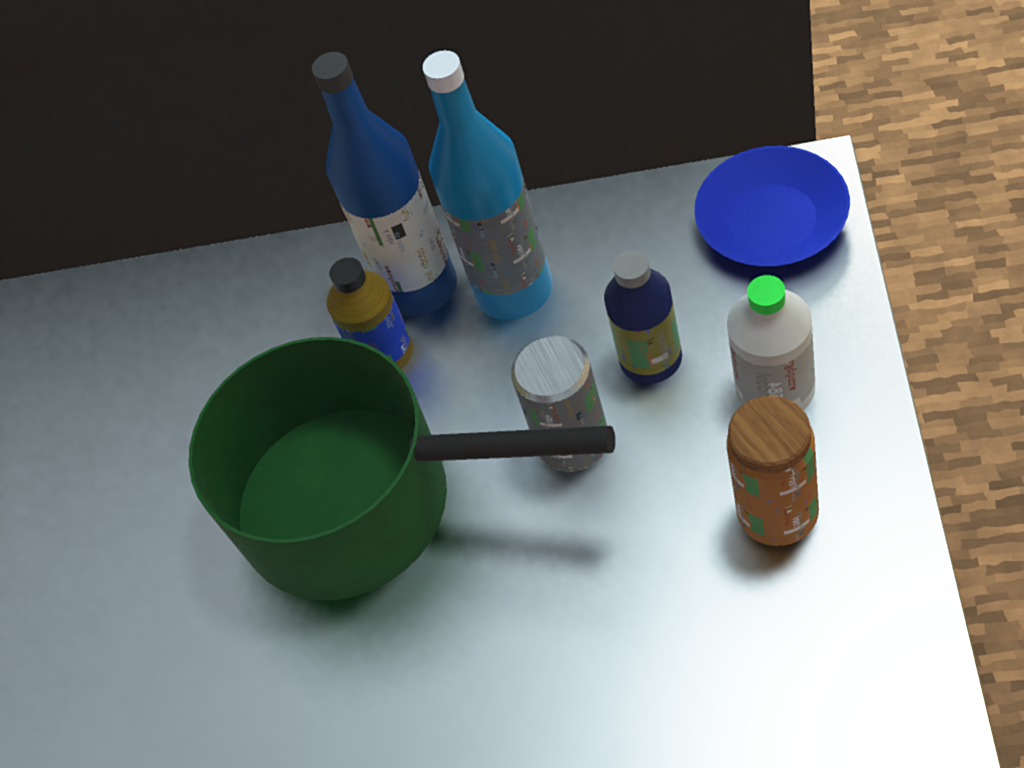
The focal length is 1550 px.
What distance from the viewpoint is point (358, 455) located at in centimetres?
140.3

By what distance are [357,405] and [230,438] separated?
0.124 meters

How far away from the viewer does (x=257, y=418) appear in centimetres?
139.2

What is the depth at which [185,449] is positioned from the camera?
1.450 meters

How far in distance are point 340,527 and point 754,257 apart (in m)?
0.469

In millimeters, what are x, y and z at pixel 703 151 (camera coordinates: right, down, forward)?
(250, -304, 2018)

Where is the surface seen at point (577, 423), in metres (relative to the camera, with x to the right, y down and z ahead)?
(0.055, 0.033, 1.292)

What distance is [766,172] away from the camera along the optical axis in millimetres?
1483

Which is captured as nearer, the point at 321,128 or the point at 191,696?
the point at 191,696

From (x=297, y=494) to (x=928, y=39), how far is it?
6.008 ft

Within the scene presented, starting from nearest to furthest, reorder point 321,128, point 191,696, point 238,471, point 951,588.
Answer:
point 951,588, point 191,696, point 238,471, point 321,128

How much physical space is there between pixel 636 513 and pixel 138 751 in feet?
1.519

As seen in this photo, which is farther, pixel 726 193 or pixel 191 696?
pixel 726 193

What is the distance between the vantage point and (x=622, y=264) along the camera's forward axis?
4.239 ft

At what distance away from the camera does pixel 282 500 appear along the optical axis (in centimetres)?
139.3

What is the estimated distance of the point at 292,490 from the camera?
54.99 inches

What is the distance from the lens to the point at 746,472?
3.899 feet

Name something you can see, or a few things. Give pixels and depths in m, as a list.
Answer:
- plate [772,205]: 1.467 m
- jar [773,470]: 1.174 m
